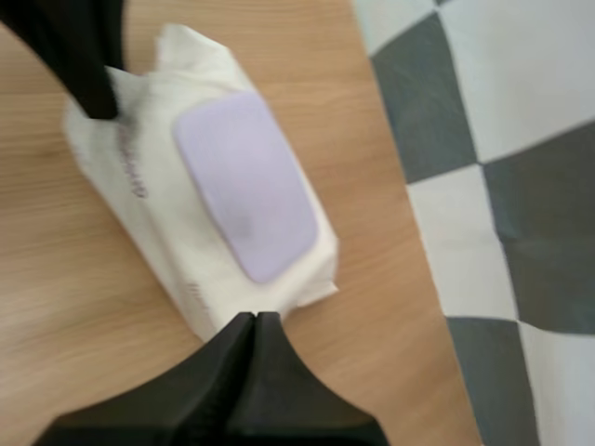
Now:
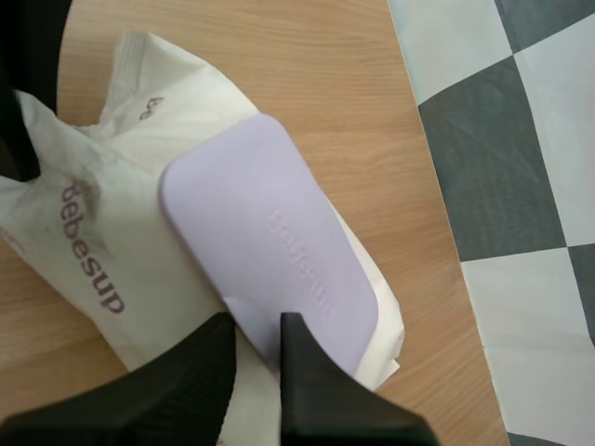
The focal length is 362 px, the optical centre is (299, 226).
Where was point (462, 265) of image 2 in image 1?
[407, 186]
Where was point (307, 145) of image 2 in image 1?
[271, 94]
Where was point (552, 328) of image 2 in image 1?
[471, 228]
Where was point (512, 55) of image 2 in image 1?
[434, 8]
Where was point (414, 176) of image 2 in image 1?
[364, 116]
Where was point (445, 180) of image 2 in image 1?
[393, 119]
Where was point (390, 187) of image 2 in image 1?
[343, 125]
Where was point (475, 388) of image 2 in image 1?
[418, 282]
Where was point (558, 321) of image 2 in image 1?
[474, 223]
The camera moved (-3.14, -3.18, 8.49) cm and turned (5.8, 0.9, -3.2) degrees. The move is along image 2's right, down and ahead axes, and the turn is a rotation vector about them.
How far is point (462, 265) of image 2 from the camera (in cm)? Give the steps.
Same point in image 1: (407, 186)
Lens distortion: small
Corrected for the turn = (407, 186) rotated by (-5.8, -0.9, 3.2) degrees = (401, 229)
Disparity in x = 401 − 462 = -61 px
Pixels from centre = 401 − 299 = 102 px
Depth = (focal length × move right − pixels from centre × move ahead) / disparity = (362 × (-3.14) − 102 × 8.49) / (-61) = (-1136.68 − 865.98) / (-61) = -2002.66 / (-61) = 32.8 cm
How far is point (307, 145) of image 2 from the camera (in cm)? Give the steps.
Same point in image 1: (271, 94)
Lens distortion: small
Corrected for the turn = (271, 94) rotated by (-5.8, -0.9, 3.2) degrees = (272, 133)
Disparity in x = 272 − 307 = -35 px
Pixels from centre = 272 − 299 = -27 px
Depth = (focal length × move right − pixels from centre × move ahead) / disparity = (362 × (-3.14) − (-27) × 8.49) / (-35) = (-1136.68 − (-229.23)) / (-35) = -907.45 / (-35) = 25.9 cm
